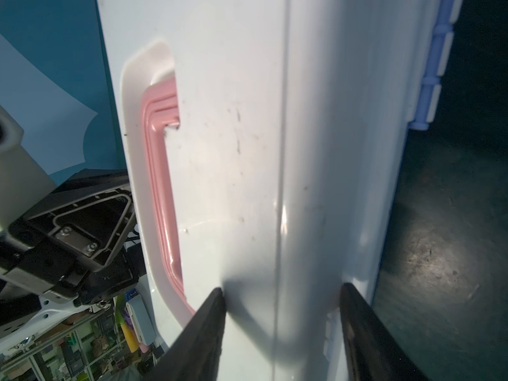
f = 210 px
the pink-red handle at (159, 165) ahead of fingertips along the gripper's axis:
1.4 inches.
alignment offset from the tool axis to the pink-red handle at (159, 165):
Left 2.2 inches, up 1.8 inches.
